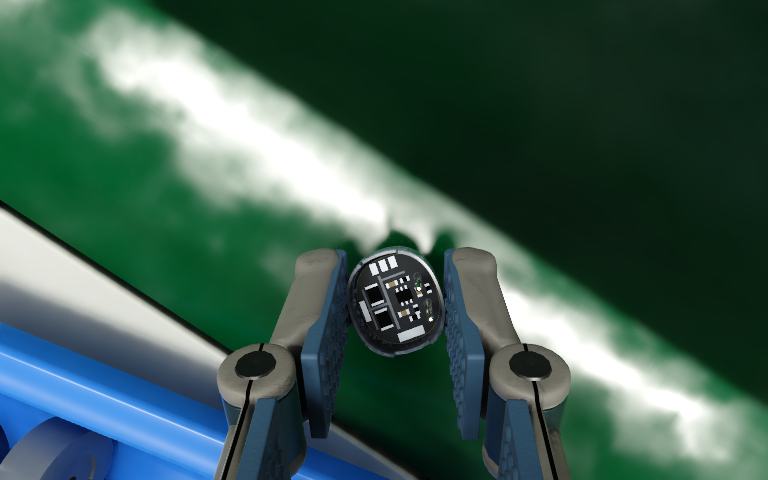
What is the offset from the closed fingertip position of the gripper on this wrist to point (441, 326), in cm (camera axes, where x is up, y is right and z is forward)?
(-0.3, 1.3, 0.6)

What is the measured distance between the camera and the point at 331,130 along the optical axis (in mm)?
176

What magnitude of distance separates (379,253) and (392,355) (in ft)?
0.091

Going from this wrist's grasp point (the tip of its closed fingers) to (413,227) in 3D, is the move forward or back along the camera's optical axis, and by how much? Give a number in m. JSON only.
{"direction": "forward", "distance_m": 0.042}

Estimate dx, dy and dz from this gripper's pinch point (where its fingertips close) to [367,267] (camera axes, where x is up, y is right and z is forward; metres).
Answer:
(0.012, -0.008, 0.012)

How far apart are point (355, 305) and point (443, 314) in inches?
1.00

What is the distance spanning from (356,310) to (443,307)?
25 mm

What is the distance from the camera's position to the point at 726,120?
170 mm

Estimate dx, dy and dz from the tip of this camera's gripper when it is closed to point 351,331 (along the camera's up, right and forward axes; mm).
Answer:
(-12, -14, 46)

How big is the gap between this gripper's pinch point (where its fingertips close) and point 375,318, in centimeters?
1.4

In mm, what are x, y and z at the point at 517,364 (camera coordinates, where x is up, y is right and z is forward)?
(-23, 25, 99)

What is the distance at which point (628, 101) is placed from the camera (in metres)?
0.171

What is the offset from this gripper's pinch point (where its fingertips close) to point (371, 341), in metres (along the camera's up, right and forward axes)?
(-0.008, -0.006, 0.010)

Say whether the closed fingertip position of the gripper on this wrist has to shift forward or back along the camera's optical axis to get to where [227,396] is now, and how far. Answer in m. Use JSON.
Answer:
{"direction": "back", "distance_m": 0.038}

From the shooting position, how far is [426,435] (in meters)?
0.183

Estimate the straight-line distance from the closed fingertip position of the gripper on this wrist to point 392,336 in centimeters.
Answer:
1.5

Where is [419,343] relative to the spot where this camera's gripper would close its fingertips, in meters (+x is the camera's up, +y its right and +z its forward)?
(-0.009, 0.007, 0.011)

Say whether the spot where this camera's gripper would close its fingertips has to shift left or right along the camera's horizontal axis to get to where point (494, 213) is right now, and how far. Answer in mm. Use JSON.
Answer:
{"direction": "right", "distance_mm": 34}

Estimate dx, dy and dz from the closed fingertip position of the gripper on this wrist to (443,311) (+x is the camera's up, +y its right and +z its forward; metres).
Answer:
(0.001, 0.013, 0.006)

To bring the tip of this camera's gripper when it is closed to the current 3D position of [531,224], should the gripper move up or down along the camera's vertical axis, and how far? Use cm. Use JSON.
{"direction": "up", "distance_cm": 2.5}
